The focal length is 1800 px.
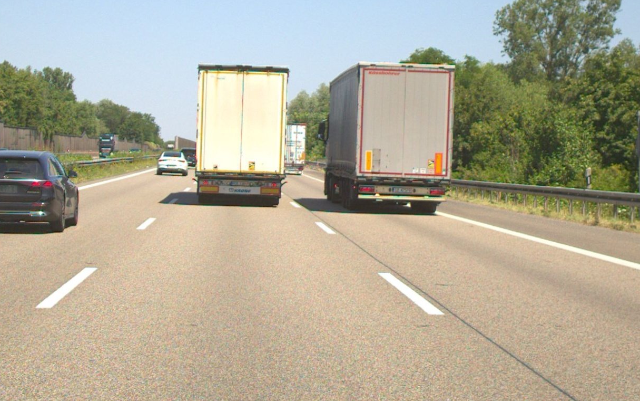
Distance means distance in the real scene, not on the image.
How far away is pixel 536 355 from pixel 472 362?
0.85 meters

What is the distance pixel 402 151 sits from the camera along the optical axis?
1850 inches

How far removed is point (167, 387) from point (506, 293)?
9.10m

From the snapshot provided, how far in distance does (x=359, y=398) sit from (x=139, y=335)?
158 inches

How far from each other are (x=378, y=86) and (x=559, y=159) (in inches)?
1130

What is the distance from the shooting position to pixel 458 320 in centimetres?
1684

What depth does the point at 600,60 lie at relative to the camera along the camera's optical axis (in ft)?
258

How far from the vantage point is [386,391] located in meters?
11.7

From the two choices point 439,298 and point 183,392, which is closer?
point 183,392

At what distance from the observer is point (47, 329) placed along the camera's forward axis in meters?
15.2

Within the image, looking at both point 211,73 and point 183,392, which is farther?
point 211,73

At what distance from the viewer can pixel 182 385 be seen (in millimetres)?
11810

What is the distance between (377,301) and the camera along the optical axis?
19.0 m

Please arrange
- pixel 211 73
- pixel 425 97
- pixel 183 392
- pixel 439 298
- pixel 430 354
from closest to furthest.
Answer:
pixel 183 392, pixel 430 354, pixel 439 298, pixel 425 97, pixel 211 73

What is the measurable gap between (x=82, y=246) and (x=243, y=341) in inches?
543

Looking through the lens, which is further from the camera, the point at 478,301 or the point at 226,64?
the point at 226,64

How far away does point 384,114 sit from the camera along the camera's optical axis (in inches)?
1839

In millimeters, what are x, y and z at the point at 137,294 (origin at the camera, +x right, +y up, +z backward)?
(-1935, -985, -19062)

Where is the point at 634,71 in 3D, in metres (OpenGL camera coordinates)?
(13.61, 5.52, -78.40)

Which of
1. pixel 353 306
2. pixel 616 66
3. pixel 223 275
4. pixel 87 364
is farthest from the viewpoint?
pixel 616 66

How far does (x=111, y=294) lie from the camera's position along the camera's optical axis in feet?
61.9

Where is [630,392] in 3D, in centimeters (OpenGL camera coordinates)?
(202, -124, -1188)

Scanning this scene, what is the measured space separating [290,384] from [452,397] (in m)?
1.14
